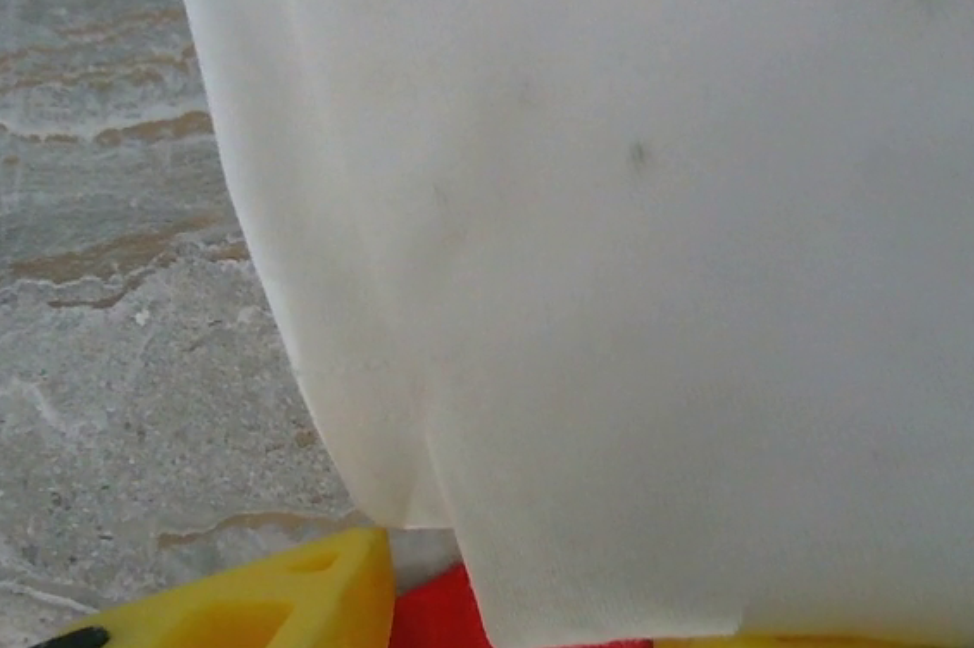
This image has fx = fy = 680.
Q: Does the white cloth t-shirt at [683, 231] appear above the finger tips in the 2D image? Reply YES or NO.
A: YES.
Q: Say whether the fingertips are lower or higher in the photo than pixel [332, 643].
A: Higher.
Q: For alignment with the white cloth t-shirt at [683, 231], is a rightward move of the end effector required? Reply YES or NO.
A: YES.
